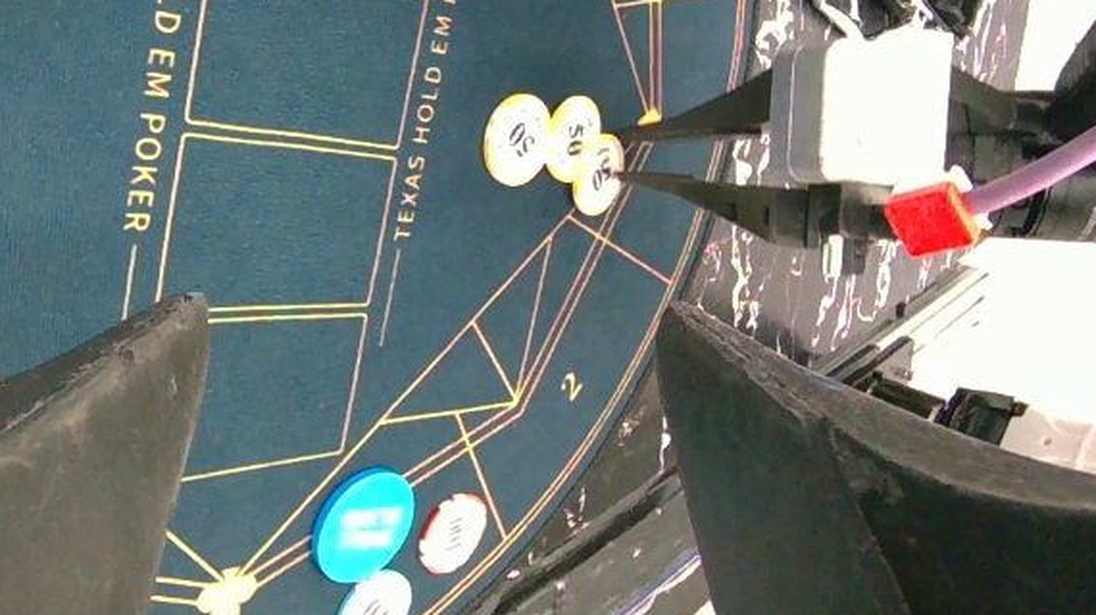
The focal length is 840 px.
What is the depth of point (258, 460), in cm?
31.3
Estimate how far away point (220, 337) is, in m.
0.289
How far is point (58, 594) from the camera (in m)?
0.092
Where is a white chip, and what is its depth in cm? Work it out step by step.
Position in the image: (452, 535)
Edges: (433, 573), (472, 496)
Apparent span = sqrt((472 - 433)^2 + (573 - 496)^2) = 86 px
Actual span: about 4.0 cm
Depth = focal length * actual span / apparent span = 840 * 4.0 / 86 = 39.1 cm
